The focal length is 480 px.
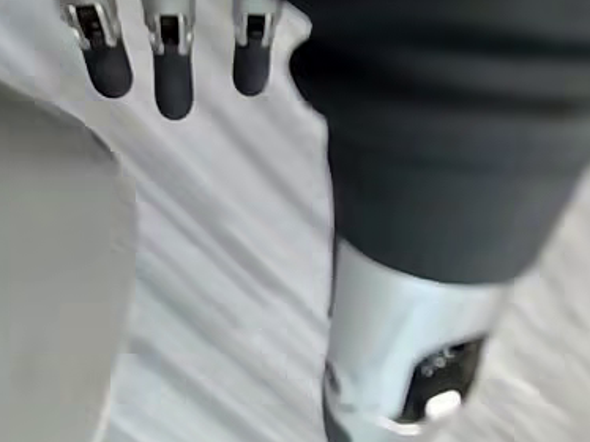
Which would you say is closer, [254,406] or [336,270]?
[336,270]

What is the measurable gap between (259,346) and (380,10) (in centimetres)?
65.7

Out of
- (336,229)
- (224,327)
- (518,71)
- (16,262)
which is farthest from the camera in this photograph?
(224,327)

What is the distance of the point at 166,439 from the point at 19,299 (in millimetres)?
556

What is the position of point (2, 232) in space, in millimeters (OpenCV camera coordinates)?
(-75, 3, 113)

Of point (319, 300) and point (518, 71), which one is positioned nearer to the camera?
point (518, 71)

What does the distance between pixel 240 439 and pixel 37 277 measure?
24.06 inches

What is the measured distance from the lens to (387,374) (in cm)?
7.9

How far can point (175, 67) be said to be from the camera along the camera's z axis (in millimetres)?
148

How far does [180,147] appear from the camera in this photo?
590 mm

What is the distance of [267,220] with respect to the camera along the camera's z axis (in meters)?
0.671

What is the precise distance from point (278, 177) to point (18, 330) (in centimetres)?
57.1

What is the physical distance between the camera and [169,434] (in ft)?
1.983

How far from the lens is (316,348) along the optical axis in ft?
2.399

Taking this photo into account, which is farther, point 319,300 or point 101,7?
point 319,300

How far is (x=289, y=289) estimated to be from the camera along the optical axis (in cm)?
69.9

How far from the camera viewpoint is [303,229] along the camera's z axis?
0.709 meters

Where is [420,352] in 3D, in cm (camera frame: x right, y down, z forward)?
(1.8, 1.9, 7.6)

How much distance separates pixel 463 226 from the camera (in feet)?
0.205

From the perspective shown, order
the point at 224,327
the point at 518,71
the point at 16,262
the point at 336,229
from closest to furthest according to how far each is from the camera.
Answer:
the point at 518,71 → the point at 336,229 → the point at 16,262 → the point at 224,327

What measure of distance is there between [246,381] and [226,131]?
34.2cm

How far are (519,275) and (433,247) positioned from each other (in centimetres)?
1.7

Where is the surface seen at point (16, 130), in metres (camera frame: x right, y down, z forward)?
(-0.081, -0.026, 0.127)
